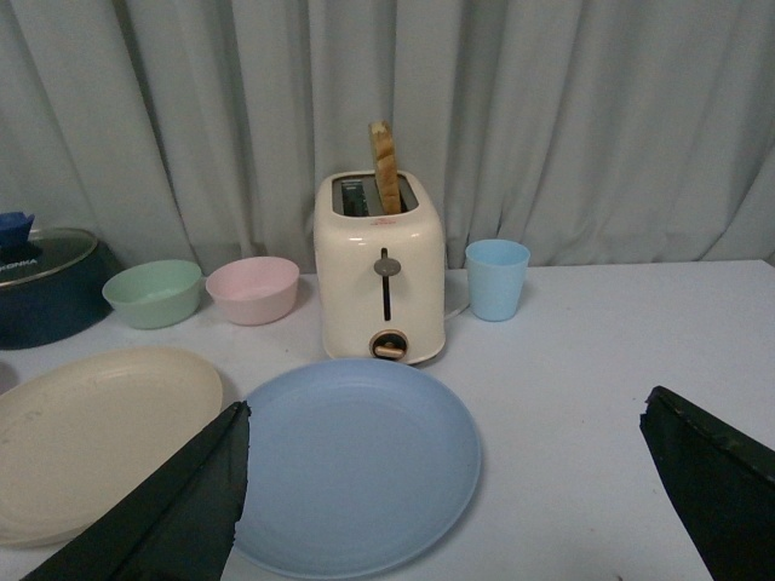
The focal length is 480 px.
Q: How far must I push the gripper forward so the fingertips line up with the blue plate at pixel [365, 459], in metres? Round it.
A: around 0.21 m
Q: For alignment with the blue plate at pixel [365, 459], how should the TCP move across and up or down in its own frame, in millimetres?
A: 28 mm left, 257 mm down
